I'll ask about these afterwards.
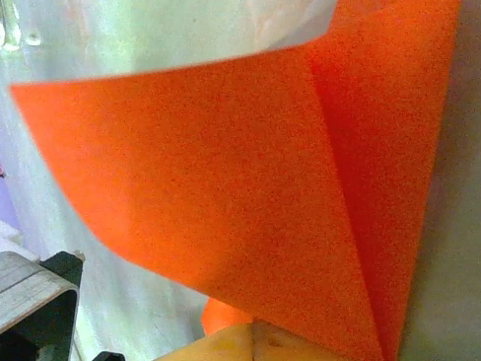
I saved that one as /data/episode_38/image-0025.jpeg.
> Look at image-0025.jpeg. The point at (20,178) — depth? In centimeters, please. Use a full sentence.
Measured from the camera, the point at (20,178) is 45.1 cm away.
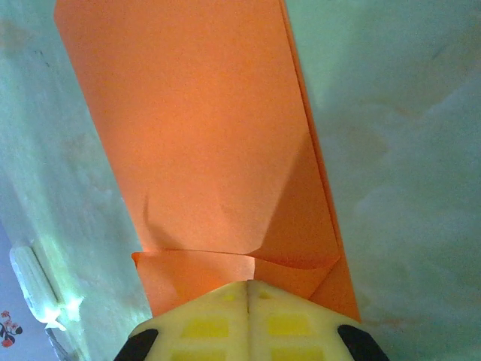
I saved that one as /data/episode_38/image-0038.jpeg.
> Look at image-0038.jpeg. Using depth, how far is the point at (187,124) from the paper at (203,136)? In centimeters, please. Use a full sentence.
From the point at (187,124) to the paper at (203,136) it is 0.7 cm.
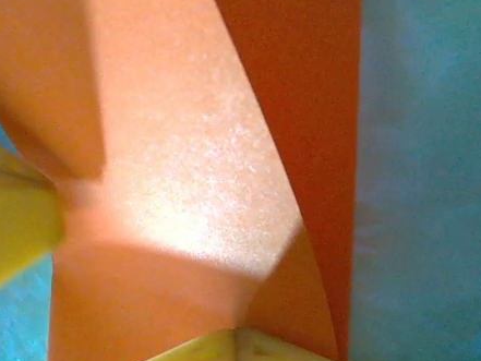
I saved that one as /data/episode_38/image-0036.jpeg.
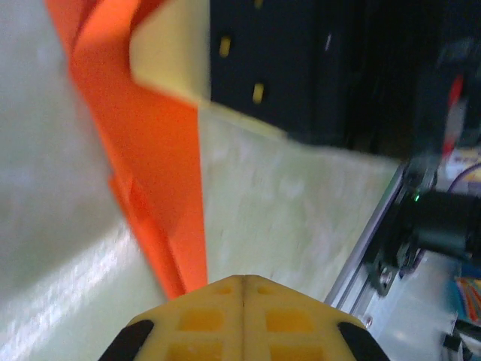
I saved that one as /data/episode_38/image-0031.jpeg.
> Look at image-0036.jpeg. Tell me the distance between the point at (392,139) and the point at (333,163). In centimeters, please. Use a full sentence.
The vector from the point at (392,139) to the point at (333,163) has a length of 1.0 cm.
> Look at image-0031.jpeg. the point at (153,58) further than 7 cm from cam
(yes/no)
Yes.
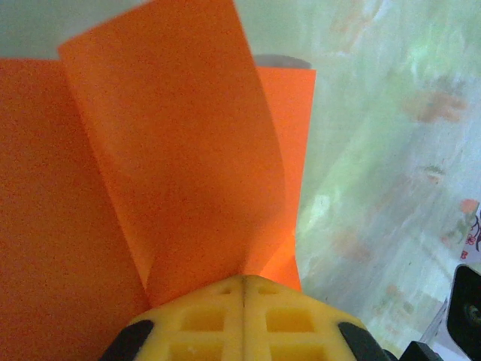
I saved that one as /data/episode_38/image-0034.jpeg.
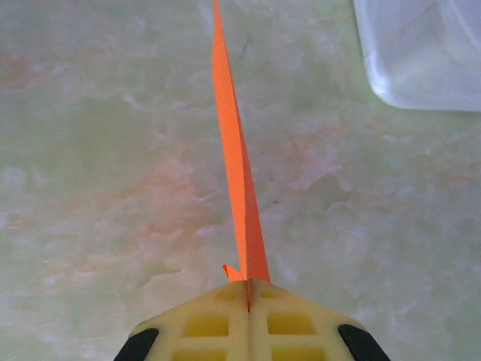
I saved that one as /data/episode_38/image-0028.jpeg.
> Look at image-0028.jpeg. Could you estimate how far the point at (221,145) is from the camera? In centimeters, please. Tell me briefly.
The point at (221,145) sits 22.8 cm from the camera.
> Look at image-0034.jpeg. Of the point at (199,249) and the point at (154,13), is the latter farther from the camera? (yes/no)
No.
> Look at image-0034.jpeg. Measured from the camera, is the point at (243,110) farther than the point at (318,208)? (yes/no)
No.
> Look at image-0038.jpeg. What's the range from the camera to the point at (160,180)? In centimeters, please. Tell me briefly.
The point at (160,180) sits 10.9 cm from the camera.
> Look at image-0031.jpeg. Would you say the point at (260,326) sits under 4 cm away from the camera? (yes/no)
No.
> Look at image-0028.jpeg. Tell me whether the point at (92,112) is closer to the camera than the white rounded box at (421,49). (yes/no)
Yes.
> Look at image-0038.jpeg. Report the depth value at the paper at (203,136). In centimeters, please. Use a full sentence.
The distance from the camera to the paper at (203,136) is 8.5 cm.
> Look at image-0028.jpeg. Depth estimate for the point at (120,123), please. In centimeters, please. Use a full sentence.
The point at (120,123) lies at roughly 20.5 cm from the camera.
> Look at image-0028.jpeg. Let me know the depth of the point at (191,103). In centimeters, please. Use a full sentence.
The estimated depth of the point at (191,103) from the camera is 22.6 cm.
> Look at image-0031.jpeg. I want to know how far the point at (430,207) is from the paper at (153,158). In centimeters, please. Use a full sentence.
The point at (430,207) and the paper at (153,158) sit about 29.5 cm from each other.
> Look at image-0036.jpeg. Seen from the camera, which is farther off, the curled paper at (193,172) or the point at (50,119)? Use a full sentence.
Seen from the camera, of the curled paper at (193,172) and the point at (50,119) the further one is the point at (50,119).
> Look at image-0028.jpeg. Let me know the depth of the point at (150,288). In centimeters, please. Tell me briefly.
The point at (150,288) sits 19.4 cm from the camera.
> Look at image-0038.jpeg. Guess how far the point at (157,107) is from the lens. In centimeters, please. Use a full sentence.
The point at (157,107) has a depth from the camera of 9.5 cm.
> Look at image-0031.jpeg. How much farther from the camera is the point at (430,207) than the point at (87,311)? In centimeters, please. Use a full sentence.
Depth-wise, the point at (430,207) exceeds the point at (87,311) by 19.0 cm.
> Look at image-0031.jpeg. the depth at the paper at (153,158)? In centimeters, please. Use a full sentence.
From where the picture was taken, the paper at (153,158) is about 12.2 cm away.
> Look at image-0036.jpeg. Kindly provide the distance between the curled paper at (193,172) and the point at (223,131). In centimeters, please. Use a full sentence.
The distance from the curled paper at (193,172) to the point at (223,131) is 1.3 cm.
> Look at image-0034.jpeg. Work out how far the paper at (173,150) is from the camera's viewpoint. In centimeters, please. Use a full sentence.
The camera is separated from the paper at (173,150) by 6.2 cm.
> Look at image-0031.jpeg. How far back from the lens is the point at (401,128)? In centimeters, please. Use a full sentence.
The image puts the point at (401,128) at a depth of 7.4 cm.
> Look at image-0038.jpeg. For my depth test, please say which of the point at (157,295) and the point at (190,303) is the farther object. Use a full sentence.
Of the point at (157,295) and the point at (190,303), the more remote from the camera is the point at (157,295).
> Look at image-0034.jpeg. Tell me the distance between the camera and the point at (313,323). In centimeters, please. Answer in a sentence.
The camera's distance to the point at (313,323) comes out to 6.4 cm.
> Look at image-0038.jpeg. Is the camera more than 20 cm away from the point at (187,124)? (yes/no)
No.
